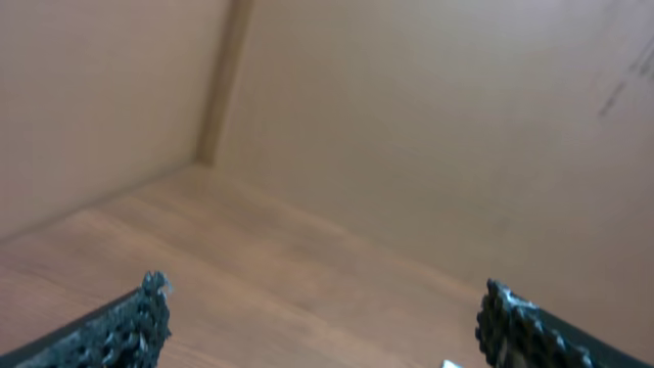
The camera is separated from pixel [142, 258] by 602 mm.
The camera is separated from pixel [599, 280] by 838 mm.
As far as I can tell, pixel [575, 297] is 864 mm from the camera.
In this image, the depth of pixel [309, 163] is roughly 939 mm.
Pixel [530, 241] has a depth from the camera of 853 mm.
Pixel [68, 79] appears at a camera distance of 545 mm.
The distance between the lens and pixel [217, 155] is 1006 mm.
